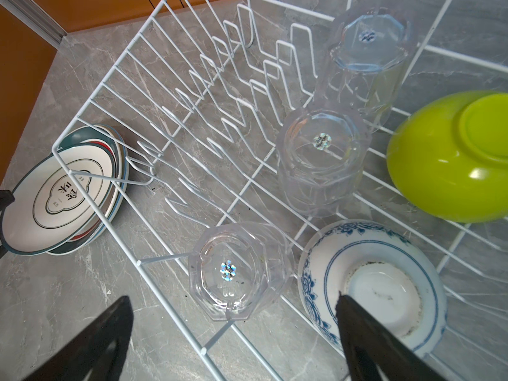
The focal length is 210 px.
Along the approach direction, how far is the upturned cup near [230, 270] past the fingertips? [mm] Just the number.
55
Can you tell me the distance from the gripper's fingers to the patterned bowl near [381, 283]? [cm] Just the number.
12.6
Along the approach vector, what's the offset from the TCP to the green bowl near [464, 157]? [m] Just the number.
0.090
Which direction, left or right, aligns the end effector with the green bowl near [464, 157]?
right
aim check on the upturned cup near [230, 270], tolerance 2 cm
No.
